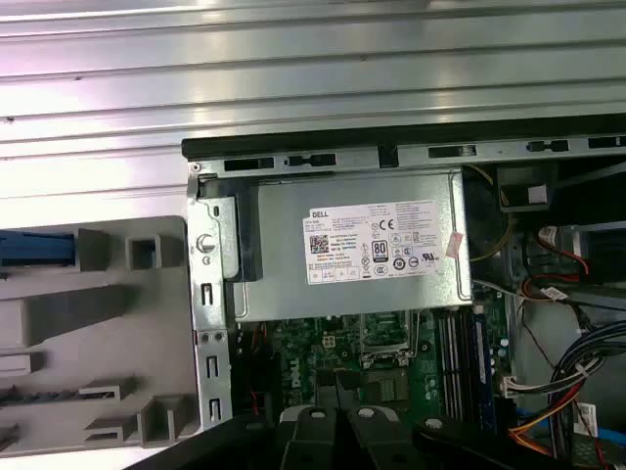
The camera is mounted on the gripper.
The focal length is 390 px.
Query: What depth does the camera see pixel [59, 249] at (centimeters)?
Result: 31.1
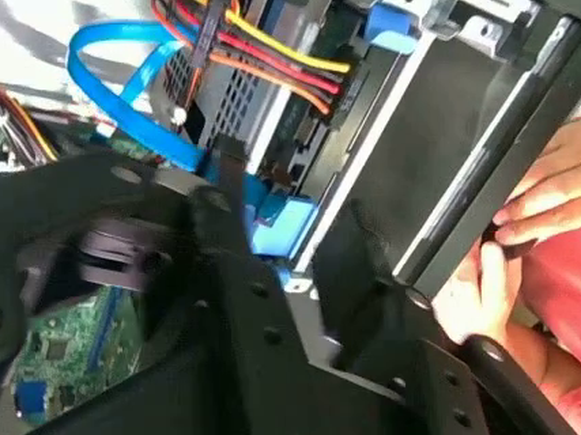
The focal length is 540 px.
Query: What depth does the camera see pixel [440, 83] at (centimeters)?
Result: 25.4
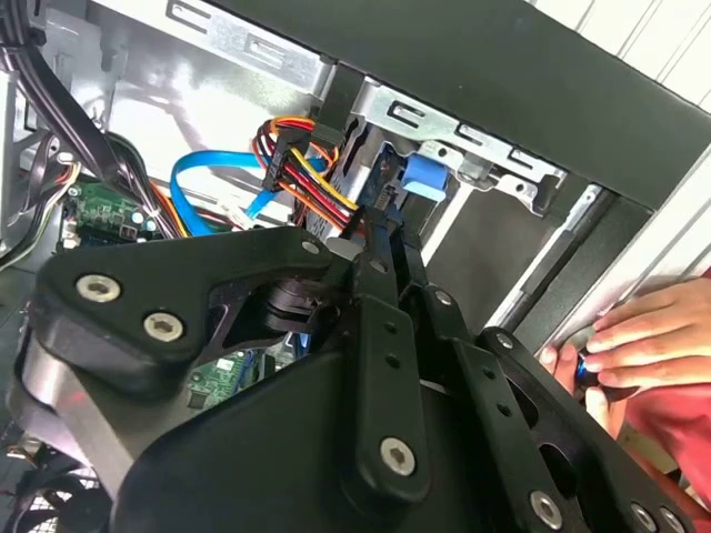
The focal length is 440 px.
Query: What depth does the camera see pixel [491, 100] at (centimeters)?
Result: 13.8
